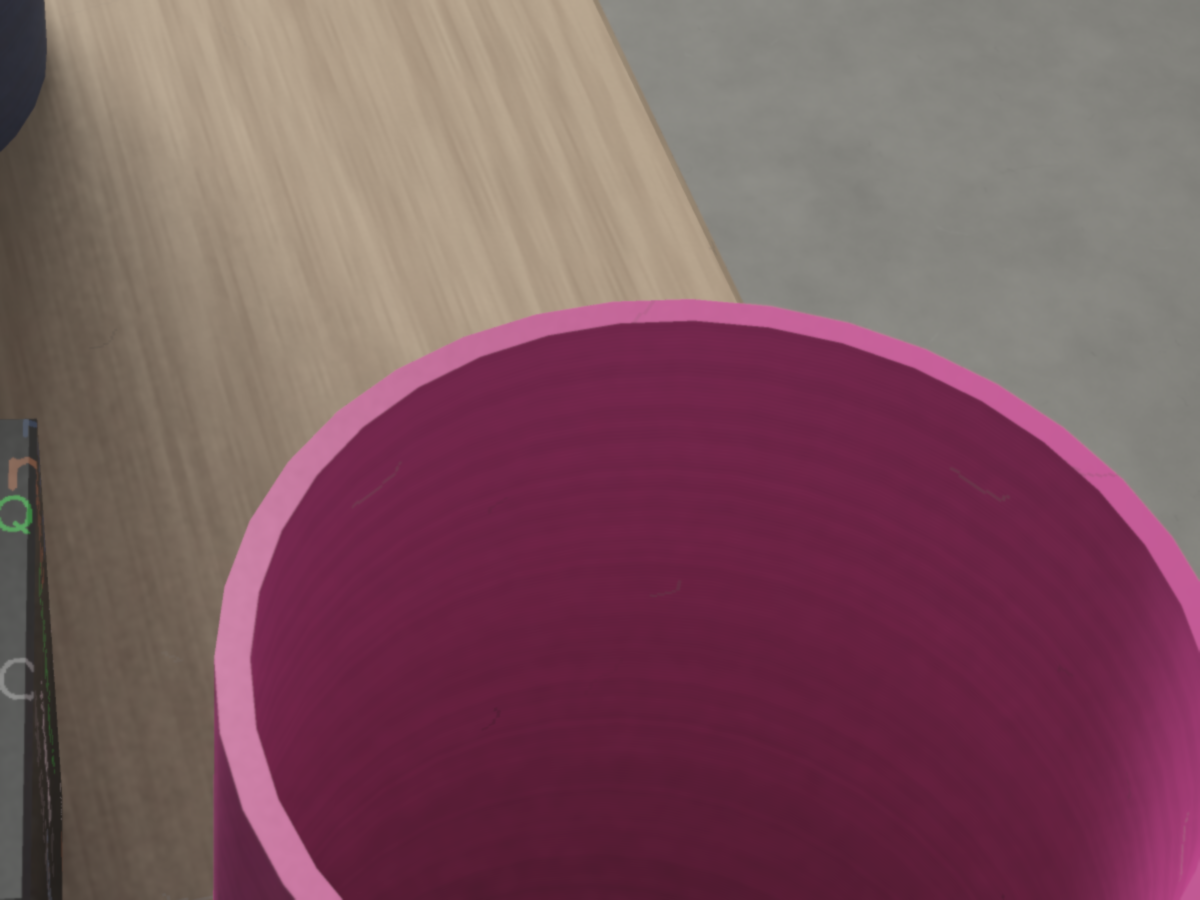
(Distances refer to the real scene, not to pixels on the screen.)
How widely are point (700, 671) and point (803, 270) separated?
4.015 feet

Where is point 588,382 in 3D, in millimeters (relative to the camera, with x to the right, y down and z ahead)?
(-1, -7, 267)

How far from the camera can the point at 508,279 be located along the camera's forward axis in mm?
422

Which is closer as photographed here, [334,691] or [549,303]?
[334,691]

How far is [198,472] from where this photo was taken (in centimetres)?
38.8

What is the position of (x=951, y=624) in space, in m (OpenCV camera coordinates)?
(0.037, 0.018, 0.281)

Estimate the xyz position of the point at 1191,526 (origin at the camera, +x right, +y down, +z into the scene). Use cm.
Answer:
(31.0, 4.0, 141.7)

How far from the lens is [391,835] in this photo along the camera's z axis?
31.0 cm

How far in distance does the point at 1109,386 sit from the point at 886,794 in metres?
1.204

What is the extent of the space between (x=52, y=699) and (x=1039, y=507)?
0.124 m

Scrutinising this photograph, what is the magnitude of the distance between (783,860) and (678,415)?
75 millimetres

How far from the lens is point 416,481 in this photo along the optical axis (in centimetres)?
26.4

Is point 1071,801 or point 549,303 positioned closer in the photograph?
point 1071,801

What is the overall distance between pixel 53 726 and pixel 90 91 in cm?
15.2

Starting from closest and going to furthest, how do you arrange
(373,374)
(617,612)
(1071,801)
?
(1071,801) < (617,612) < (373,374)

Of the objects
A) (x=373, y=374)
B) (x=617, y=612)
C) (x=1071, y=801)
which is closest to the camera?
(x=1071, y=801)

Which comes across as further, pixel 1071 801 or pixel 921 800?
pixel 921 800

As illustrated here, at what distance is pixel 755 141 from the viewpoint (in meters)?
1.588

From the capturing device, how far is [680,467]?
27.9 centimetres

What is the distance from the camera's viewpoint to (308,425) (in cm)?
39.7

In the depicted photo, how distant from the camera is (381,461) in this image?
25.6 cm

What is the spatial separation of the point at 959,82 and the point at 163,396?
129.7 centimetres

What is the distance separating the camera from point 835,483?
277 mm
